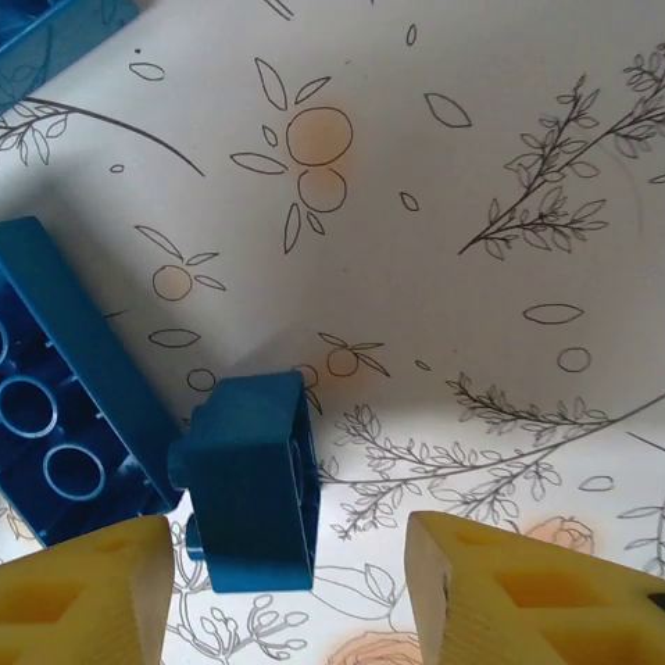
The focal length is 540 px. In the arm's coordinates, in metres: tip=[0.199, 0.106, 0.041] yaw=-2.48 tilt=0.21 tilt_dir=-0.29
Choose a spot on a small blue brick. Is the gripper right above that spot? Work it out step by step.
Small blue brick: pixel (251, 478)
Where the gripper would land: (291, 531)
Gap right in the image ≈ -0.006 m
Gap up in the image ≈ 0.011 m
Image right, in the arm's axes = (cos(yaw), sin(yaw)) = (cos(-2.48), sin(-2.48)) = (-0.789, -0.614)
Image up, in the arm's axes = (-sin(yaw), cos(yaw)) = (0.614, -0.789)
Move = gap right * image right + gap up * image up = -0.006 * (-0.789, -0.614) + 0.011 * (0.614, -0.789) = (0.011, -0.005) m
New position = tip + move = (0.199, 0.106) + (0.011, -0.005) = (0.210, 0.101) m
Distance to move = sqrt(0.011^2 + (-0.005)^2) = 0.012 m
Lined up (within 0.02 m)? 0.012 < 0.02, so yes
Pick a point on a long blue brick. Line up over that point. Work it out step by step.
Long blue brick: pixel (15, 389)
Where the gripper would land: (291, 531)
Gap right in the image ≈ -0.055 m
Gap up in the image ≈ 0.022 m
Image right, in the arm's axes = (cos(yaw), sin(yaw)) = (cos(-2.48), sin(-2.48)) = (-0.789, -0.614)
Image up, in the arm's axes = (-sin(yaw), cos(yaw)) = (0.614, -0.789)
Move = gap right * image right + gap up * image up = -0.055 * (-0.789, -0.614) + 0.022 * (0.614, -0.789) = (0.057, 0.016) m
New position = tip + move = (0.199, 0.106) + (0.057, 0.016) = (0.256, 0.122) m
Distance to move = sqrt(0.057^2 + 0.016^2) = 0.059 m
Lined up before the move (within 0.02 m)? 0.059 >= 0.02, so no
